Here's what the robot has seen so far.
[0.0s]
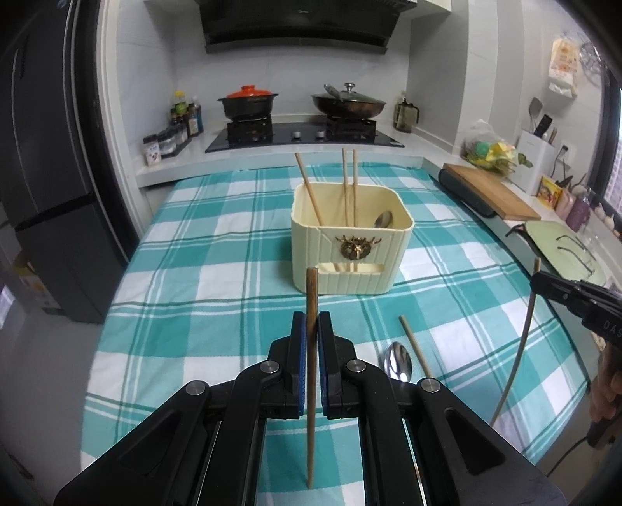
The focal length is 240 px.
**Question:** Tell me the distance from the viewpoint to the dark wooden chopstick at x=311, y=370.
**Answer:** About 114 mm.

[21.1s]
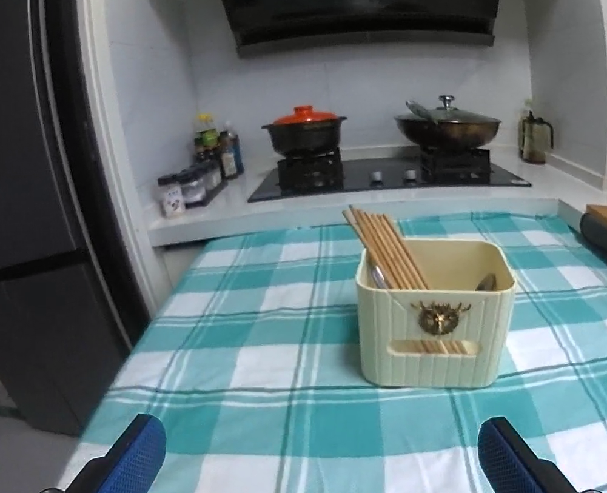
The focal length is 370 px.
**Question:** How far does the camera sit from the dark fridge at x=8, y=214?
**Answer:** About 833 mm.

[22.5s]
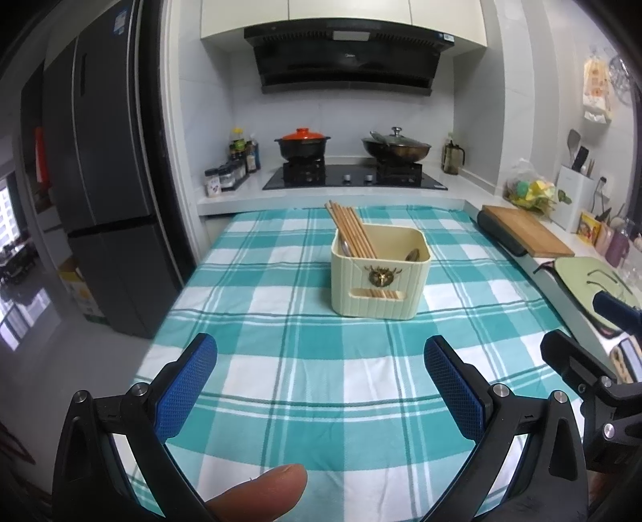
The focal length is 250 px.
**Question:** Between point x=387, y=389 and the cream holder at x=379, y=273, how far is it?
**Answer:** About 171 mm.

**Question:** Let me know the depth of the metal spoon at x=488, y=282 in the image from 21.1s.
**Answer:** About 405 mm.

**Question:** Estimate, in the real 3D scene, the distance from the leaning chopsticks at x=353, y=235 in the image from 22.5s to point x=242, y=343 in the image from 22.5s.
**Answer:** About 272 mm.

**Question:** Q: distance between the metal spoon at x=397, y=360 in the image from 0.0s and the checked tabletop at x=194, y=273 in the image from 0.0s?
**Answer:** About 339 mm.

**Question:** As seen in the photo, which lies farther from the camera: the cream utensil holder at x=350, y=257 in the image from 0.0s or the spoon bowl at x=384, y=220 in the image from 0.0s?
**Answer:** The spoon bowl.

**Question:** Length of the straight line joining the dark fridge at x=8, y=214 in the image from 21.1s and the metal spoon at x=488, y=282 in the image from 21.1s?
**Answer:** About 1161 mm.

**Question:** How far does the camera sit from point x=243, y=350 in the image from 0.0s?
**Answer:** About 283 mm.

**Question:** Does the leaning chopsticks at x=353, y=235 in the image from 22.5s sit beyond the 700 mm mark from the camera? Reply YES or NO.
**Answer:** NO.

